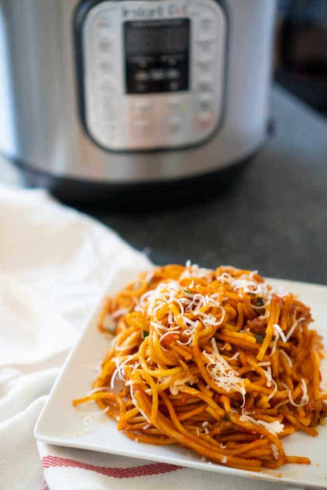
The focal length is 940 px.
Q: What does the digital display measure across?
A: roughly 6.3 centimetres
Q: How far does the digital display lie from the point of view of this shot?
A: roughly 93.0 centimetres
